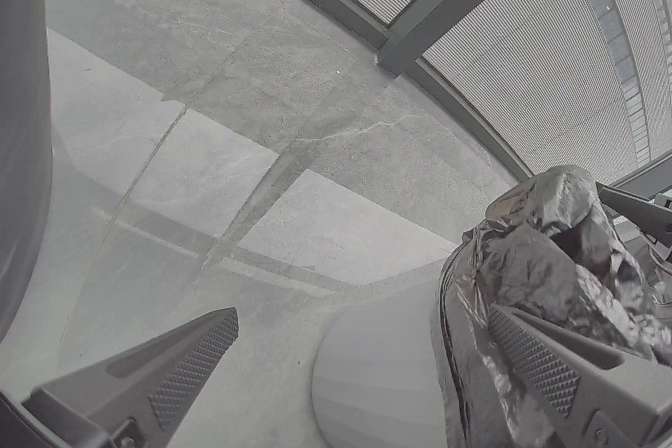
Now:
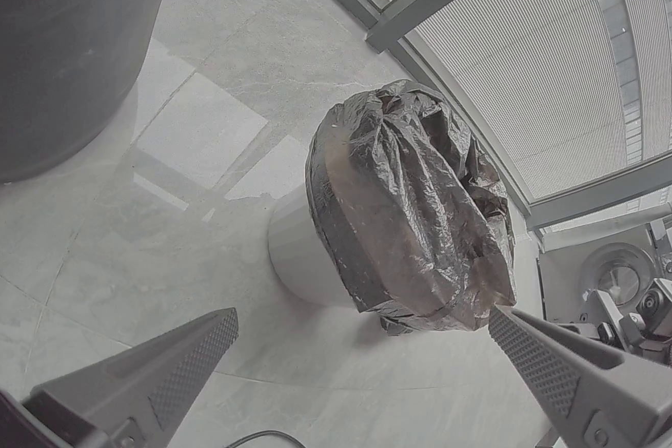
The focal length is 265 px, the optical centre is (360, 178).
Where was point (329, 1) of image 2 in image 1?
[327, 22]
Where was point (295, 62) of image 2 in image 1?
[301, 110]
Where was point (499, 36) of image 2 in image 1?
[524, 40]
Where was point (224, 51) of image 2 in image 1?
[195, 113]
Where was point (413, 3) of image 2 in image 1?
[431, 13]
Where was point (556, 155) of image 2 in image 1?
[588, 159]
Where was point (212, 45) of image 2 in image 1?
[175, 108]
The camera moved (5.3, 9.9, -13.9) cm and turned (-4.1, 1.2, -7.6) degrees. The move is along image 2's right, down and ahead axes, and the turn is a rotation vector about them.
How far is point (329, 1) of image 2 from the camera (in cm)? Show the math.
In image 1: (327, 22)
Lens distortion: too large to triangulate
Estimated depth ≈ 67.5 cm
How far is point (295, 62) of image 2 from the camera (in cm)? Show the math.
In image 1: (301, 110)
Lens distortion: too large to triangulate
Estimated depth ≈ 49.5 cm
